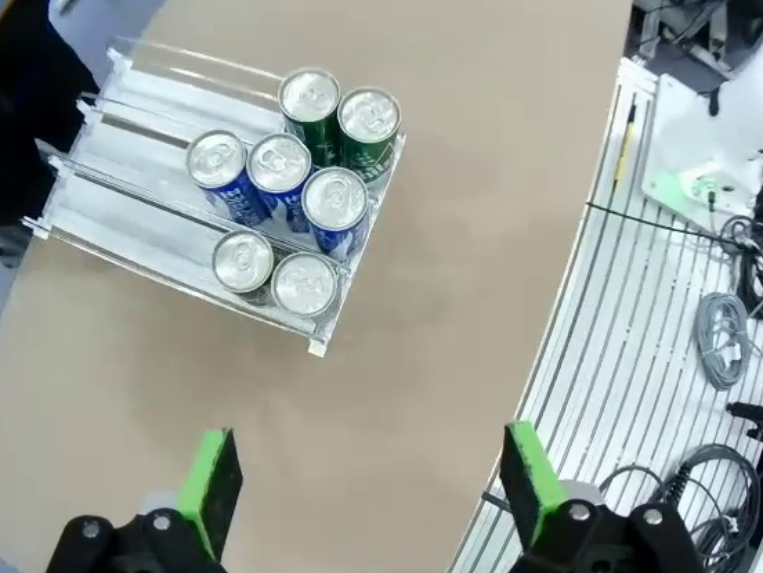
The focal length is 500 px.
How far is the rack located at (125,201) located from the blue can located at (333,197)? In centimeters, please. about 28.2 cm
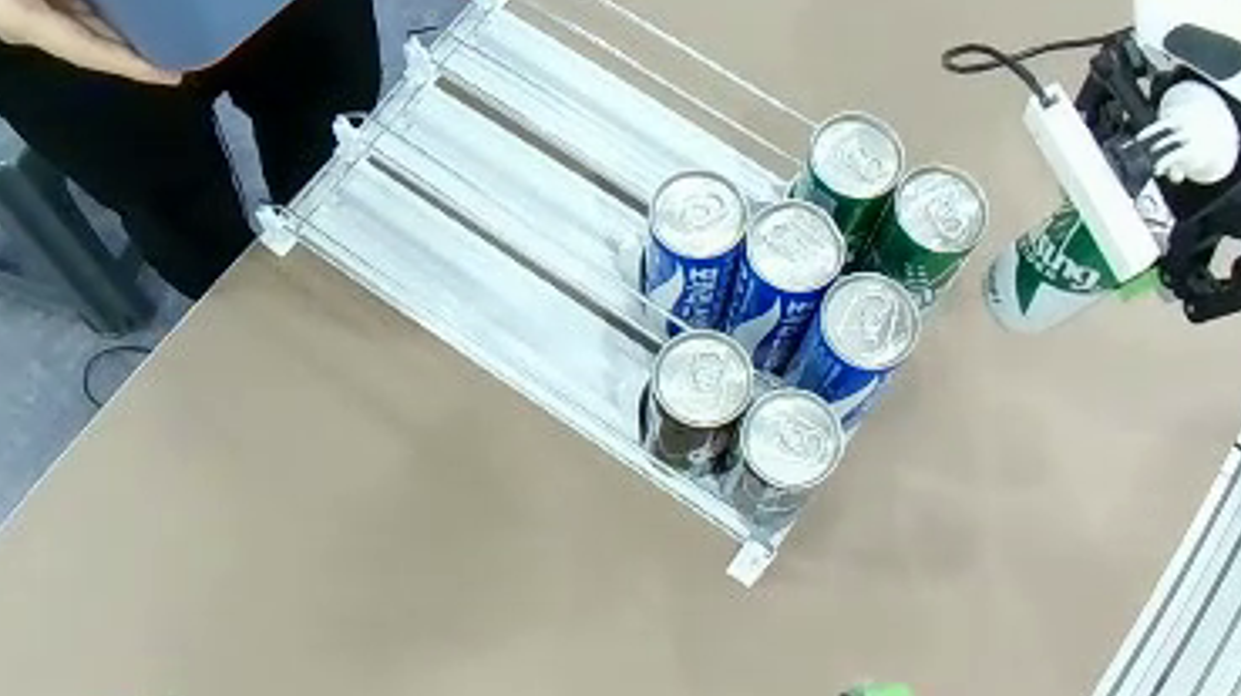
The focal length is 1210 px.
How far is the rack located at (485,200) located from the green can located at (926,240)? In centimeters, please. about 29.2 cm
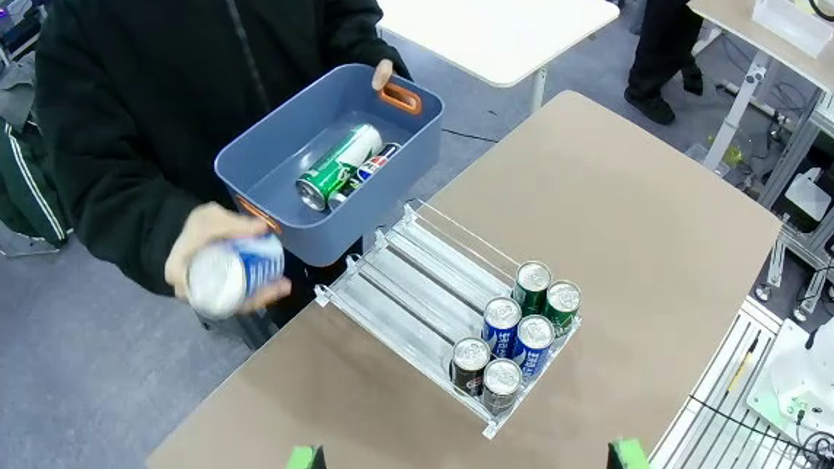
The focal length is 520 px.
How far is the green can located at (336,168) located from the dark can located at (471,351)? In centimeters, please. about 30.3 cm
